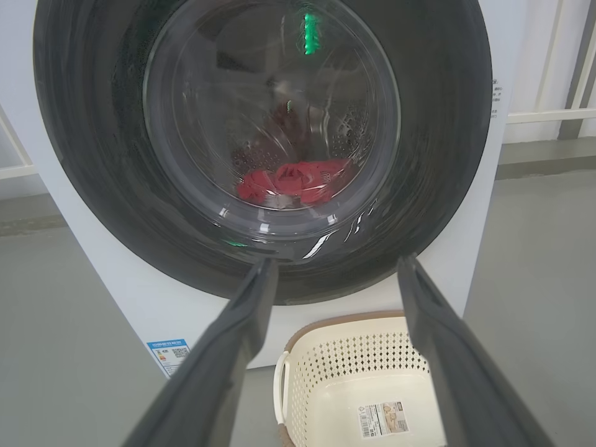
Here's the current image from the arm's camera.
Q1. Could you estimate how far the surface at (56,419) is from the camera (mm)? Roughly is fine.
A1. About 561mm from the camera.

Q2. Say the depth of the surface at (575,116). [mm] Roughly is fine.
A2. Depth: 1256mm.

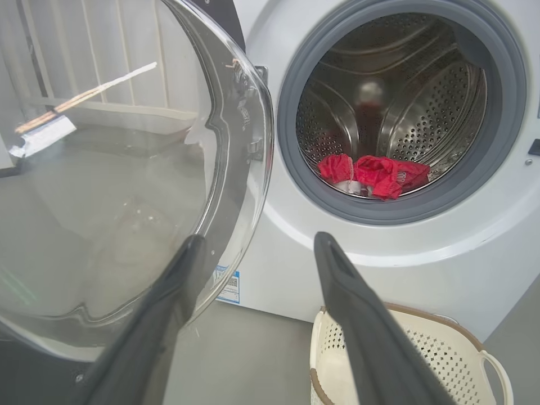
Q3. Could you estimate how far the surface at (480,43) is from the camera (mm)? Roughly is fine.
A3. About 383mm from the camera.

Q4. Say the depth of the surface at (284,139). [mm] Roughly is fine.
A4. Depth: 468mm.

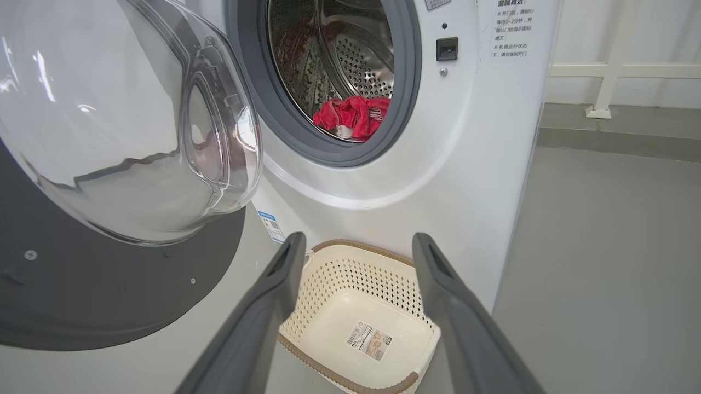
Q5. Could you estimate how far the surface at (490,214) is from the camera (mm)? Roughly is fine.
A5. About 368mm from the camera.

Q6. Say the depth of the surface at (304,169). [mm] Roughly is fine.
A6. Depth: 556mm.

